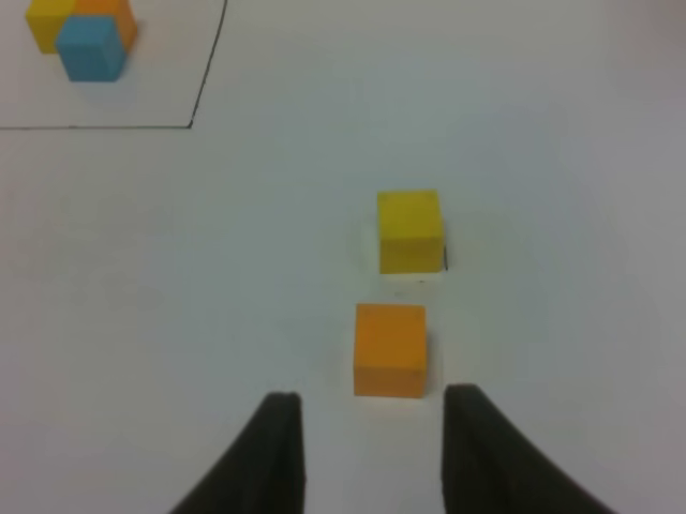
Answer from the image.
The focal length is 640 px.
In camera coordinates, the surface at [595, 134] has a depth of 20.2 inches.
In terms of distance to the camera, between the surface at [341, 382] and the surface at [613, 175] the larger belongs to the surface at [613, 175].
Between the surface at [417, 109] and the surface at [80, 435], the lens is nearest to the surface at [80, 435].
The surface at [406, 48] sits 23.1 inches from the camera.
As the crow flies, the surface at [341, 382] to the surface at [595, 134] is 11.6 inches.
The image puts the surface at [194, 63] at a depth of 22.7 inches.
